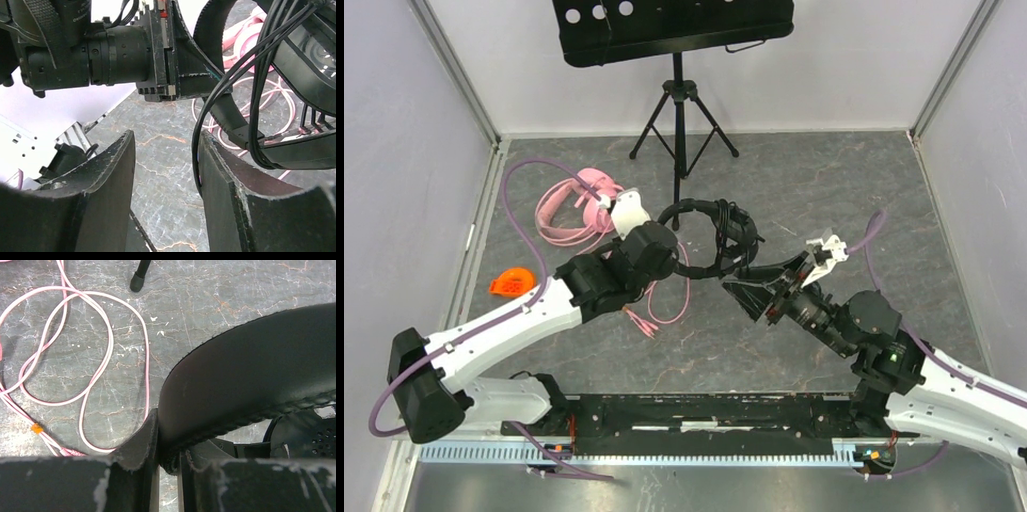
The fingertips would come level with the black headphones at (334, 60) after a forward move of 3.3 centimetres.
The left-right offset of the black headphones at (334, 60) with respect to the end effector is 9.6 centimetres to the right.
